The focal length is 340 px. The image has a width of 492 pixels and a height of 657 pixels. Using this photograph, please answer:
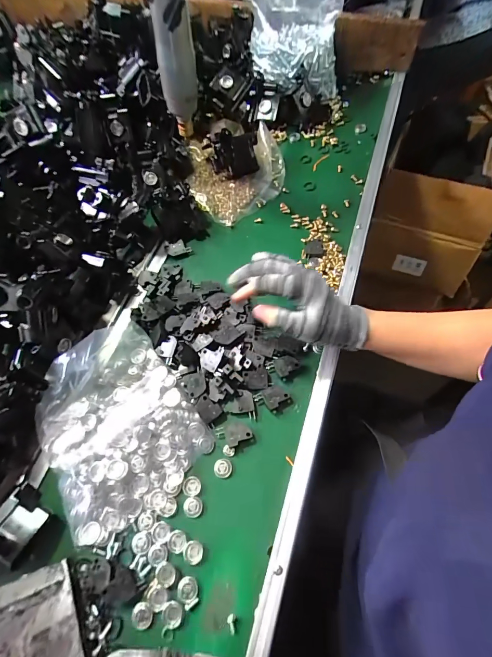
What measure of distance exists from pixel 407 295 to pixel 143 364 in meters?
0.748

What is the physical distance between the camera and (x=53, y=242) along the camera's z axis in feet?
1.318

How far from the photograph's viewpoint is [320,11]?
552mm

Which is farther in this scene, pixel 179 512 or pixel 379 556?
pixel 179 512

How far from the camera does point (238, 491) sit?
349mm

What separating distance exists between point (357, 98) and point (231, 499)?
70.3 centimetres

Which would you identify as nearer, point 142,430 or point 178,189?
point 142,430

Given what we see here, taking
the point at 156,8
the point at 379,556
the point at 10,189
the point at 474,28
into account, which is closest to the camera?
the point at 379,556

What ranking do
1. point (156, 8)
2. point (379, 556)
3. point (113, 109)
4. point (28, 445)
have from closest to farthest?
1. point (379, 556)
2. point (156, 8)
3. point (28, 445)
4. point (113, 109)

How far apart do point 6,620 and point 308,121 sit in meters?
0.745

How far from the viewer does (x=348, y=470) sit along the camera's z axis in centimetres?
41.0

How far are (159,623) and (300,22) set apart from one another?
86.2cm

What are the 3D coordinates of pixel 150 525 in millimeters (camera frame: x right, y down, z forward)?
(-94, 193, 333)

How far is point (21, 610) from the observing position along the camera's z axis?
0.973 feet

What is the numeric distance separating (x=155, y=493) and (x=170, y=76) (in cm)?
45.4

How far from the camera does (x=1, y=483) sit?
34.9 cm

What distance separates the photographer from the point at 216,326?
1.381ft

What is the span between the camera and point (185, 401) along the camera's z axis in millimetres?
376

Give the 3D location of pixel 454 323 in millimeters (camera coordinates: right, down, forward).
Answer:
(220, -6, 358)

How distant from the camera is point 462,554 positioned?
0.626 feet

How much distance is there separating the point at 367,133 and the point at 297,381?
1.500 feet

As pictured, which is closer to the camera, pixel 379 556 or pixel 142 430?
pixel 379 556

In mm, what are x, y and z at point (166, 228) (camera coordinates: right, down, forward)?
(-115, -143, 488)
